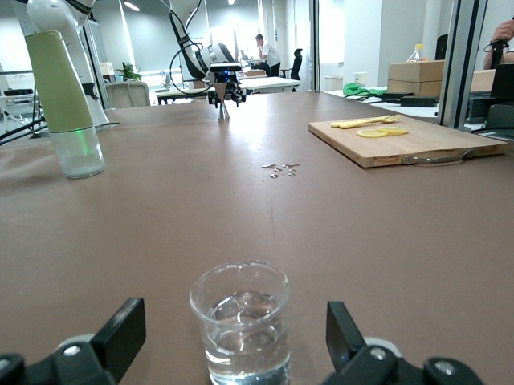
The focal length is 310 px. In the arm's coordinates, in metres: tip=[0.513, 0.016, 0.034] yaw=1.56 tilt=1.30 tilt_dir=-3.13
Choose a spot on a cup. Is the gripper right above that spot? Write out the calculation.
Cup: pixel (238, 300)
Going straight down, the gripper lands at: (241, 327)
Error right in the picture ≈ -0.006 m
Error up in the picture ≈ 0.046 m
Picture right, in the arm's axes = (cos(yaw), sin(yaw)) = (cos(1.56), sin(1.56)) = (0.011, 1.000)
Picture up, in the arm's axes = (-sin(yaw), cos(yaw)) = (-1.000, 0.011)
Move = error right · picture right + error up · picture up = -0.006 · (0.011, 1.000) + 0.046 · (-1.000, 0.011) = (-0.046, -0.005) m
Goal = tip + move = (0.513, 0.016) + (-0.046, -0.005) = (0.467, 0.011) m
Distance to move = √((-0.046)² + (-0.005)²) = 0.046 m
Lined up (within 0.02 m)? 0.046 ≥ 0.02, so no
